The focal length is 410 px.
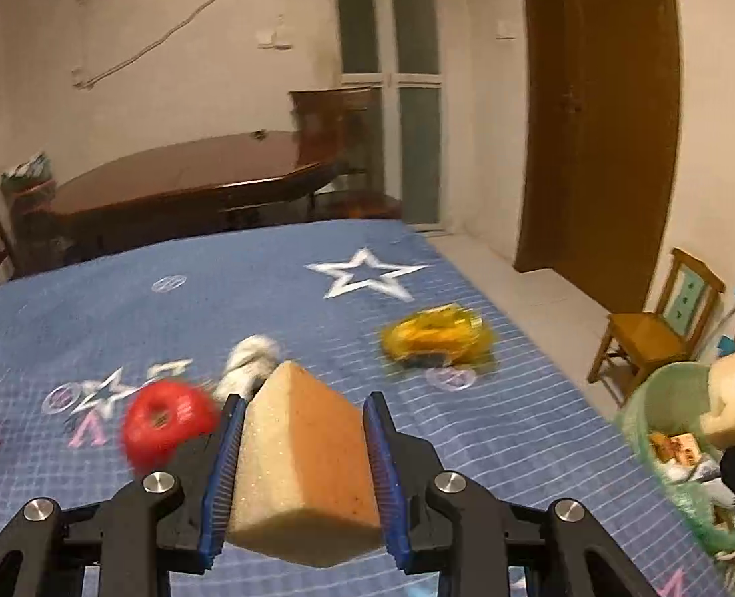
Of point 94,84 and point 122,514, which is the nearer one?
point 122,514

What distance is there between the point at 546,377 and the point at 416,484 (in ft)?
1.066

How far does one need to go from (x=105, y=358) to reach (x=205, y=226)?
69.4cm

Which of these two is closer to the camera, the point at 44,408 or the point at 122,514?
the point at 122,514

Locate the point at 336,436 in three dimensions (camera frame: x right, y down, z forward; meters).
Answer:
(-0.007, 0.035, 0.101)

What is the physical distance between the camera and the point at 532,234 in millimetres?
2038

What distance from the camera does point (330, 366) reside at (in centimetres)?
37.8

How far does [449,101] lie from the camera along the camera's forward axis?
2208mm

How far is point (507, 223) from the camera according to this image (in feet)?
7.123

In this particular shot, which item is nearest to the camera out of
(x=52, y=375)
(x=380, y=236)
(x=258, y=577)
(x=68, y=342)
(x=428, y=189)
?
(x=258, y=577)

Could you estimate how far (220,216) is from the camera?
1.004 m

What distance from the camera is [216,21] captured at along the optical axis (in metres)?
1.644

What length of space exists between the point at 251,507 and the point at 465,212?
8.599 feet

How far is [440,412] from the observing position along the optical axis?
0.329 metres

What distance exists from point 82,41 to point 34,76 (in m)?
0.350

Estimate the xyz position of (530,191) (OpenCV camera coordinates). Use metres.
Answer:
(0.840, -0.533, 1.922)

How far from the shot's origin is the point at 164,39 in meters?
1.600

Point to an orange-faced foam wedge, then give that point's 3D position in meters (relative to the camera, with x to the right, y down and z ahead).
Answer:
(306, 473), at (-0.013, 0.038, 0.083)
